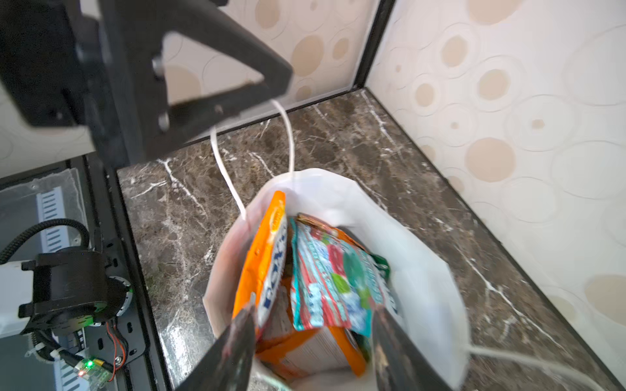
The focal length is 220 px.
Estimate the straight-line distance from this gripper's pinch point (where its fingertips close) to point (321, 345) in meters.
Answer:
0.185

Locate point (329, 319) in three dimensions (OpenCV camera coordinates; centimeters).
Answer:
(1.6, 10.9, 20.1)

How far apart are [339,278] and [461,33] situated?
559 millimetres

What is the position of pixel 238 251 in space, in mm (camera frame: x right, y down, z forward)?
(-67, 49, 199)

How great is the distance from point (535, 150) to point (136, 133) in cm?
63.5

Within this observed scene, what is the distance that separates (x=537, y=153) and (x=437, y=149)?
0.694 ft

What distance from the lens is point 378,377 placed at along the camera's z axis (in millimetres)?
83

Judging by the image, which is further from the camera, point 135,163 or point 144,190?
point 144,190

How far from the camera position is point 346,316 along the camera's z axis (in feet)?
0.681

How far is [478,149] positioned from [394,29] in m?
0.374

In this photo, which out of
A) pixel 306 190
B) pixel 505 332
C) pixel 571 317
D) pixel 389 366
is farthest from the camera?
pixel 571 317

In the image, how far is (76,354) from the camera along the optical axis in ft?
1.090

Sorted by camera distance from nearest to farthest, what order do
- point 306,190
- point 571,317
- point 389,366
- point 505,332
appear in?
point 389,366, point 306,190, point 505,332, point 571,317

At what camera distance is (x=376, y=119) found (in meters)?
0.666

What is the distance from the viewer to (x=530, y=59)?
40.0 cm

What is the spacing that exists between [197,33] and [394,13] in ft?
2.281

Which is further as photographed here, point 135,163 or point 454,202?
point 454,202

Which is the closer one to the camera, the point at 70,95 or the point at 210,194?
the point at 70,95

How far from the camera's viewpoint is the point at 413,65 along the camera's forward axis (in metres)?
0.595

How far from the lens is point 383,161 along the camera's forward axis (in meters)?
0.598

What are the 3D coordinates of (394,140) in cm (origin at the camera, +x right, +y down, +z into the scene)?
(23.9, -14.6, 63.9)

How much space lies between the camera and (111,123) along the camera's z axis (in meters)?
0.074

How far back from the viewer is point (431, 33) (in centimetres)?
52.5

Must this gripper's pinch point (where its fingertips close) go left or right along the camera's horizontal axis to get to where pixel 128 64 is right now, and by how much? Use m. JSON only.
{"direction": "left", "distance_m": 0.053}

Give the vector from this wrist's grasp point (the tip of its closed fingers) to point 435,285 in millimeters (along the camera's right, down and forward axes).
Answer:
(121, 34, 120)

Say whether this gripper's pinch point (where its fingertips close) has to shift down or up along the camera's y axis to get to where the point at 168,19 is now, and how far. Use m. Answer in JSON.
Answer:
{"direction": "up", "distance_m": 0.098}

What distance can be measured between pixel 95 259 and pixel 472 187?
0.776m
